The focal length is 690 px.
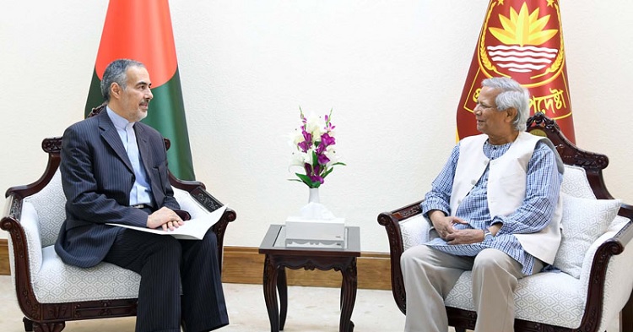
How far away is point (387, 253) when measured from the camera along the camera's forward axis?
447 centimetres

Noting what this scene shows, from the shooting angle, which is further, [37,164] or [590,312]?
[37,164]

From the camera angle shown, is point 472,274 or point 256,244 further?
point 256,244

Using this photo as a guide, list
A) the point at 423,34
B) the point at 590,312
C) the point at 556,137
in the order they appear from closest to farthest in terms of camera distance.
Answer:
the point at 590,312 < the point at 556,137 < the point at 423,34

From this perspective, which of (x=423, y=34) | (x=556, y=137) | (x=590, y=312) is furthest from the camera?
(x=423, y=34)

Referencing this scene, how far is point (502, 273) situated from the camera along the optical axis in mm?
2844

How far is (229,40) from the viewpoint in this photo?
4.45 metres

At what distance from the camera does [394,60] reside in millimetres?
4348

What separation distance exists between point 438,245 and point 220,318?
3.44 feet

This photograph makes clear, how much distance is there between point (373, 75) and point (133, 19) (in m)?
1.49

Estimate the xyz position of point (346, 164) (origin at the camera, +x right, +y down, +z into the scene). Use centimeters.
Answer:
(19, -1, 445)

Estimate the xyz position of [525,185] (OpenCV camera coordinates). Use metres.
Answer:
(0.96, 0.09, 3.16)

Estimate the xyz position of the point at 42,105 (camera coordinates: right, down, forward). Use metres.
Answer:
(-1.83, -0.41, 4.60)

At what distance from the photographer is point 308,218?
3.27m

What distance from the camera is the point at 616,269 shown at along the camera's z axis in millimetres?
2807

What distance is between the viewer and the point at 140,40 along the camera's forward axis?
13.0ft

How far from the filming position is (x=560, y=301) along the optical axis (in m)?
2.79

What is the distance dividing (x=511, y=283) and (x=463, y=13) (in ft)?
6.65

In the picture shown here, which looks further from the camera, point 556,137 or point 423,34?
point 423,34

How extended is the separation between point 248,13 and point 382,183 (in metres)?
1.40

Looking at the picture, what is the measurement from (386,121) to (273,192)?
0.87m

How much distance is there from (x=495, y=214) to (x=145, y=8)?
90.1 inches

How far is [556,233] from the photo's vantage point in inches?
122
